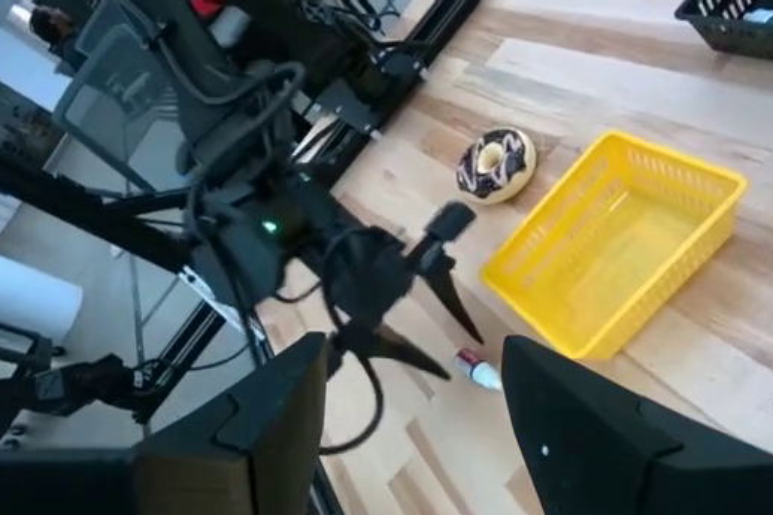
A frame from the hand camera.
What's the sideways correction so the jaws line up with the yellow basket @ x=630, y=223, in cm? Use signs: + is right.
19.7
How far must the fingertips go to be at the chocolate doughnut @ x=497, y=163, in cm?
40.8
